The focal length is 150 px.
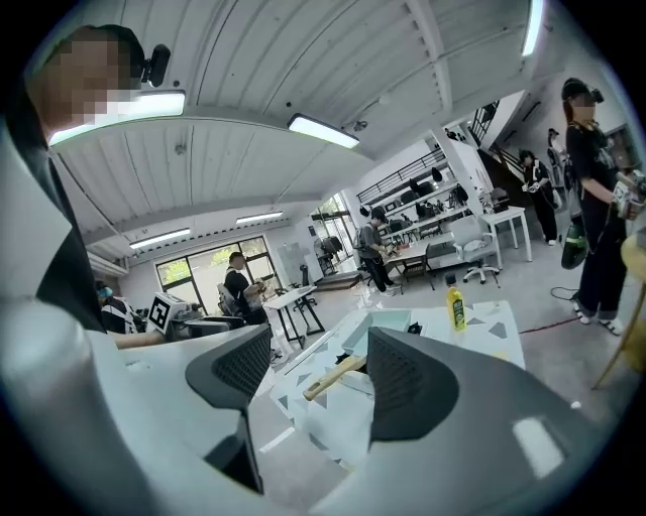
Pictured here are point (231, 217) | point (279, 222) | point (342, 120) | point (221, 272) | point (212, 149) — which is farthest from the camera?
point (279, 222)

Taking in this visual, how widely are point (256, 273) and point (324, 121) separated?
176.55 inches

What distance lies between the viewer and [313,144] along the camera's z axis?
2.162 metres

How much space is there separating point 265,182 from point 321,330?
289.9cm

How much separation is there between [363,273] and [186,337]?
14.179 feet

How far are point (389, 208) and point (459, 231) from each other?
1415 millimetres

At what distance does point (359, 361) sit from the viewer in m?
0.312

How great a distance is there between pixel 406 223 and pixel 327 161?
2.032 m

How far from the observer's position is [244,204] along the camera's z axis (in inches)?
117.22

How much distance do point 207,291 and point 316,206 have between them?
4255mm

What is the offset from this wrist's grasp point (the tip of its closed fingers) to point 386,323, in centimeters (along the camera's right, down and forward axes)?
(22.9, 17.7, 36.3)

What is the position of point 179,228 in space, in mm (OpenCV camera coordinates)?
(-3192, -609, 2708)

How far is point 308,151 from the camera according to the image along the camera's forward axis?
230.4 centimetres

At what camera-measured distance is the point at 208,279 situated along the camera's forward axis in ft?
13.216

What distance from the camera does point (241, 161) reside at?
1.924m

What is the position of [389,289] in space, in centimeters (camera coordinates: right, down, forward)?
(125.3, 63.4, 262.4)

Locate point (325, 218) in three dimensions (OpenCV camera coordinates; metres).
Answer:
(0.169, -1.243, 5.050)

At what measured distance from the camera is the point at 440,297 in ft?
5.764

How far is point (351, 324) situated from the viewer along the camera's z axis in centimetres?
76.7

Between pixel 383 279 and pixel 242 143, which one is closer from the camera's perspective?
pixel 242 143

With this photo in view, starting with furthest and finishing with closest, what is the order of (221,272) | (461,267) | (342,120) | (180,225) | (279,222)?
(279,222) → (221,272) → (180,225) → (461,267) → (342,120)

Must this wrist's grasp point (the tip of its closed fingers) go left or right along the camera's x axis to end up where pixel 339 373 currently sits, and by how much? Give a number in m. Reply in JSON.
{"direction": "right", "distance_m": 0.049}

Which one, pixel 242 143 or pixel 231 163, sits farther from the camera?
pixel 231 163

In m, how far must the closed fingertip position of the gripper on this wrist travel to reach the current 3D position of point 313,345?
0.712

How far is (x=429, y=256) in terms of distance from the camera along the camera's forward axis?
286.6 cm

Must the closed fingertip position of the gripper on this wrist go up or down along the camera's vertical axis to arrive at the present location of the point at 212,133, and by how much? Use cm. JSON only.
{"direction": "up", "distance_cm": 141.8}

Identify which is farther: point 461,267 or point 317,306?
point 317,306
